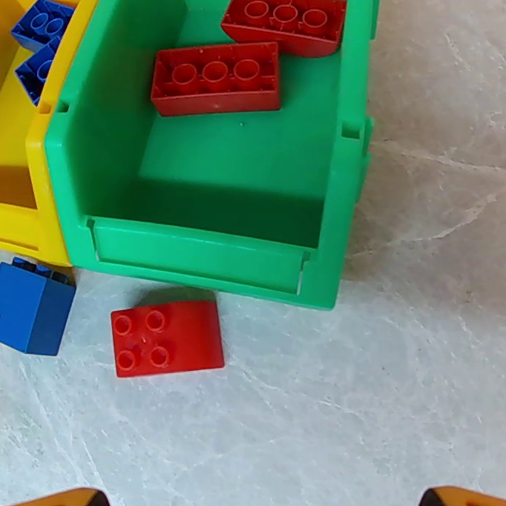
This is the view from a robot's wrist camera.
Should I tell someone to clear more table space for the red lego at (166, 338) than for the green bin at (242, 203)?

no

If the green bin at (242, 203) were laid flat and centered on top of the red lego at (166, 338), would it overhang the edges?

yes

